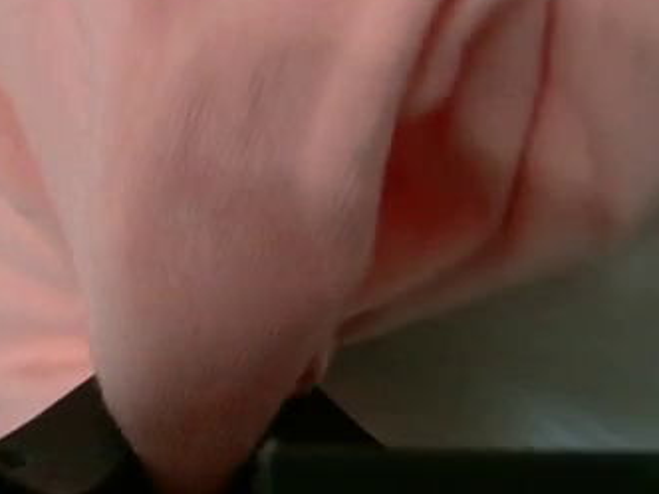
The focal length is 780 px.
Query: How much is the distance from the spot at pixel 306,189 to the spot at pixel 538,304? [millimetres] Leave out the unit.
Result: 35
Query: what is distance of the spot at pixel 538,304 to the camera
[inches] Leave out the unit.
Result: 3.9
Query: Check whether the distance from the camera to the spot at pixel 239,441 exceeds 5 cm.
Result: yes
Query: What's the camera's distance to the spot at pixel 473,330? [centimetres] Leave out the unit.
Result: 11.1
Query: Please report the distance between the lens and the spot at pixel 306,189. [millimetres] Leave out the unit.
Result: 83
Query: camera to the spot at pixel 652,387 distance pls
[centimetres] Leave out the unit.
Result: 9.8
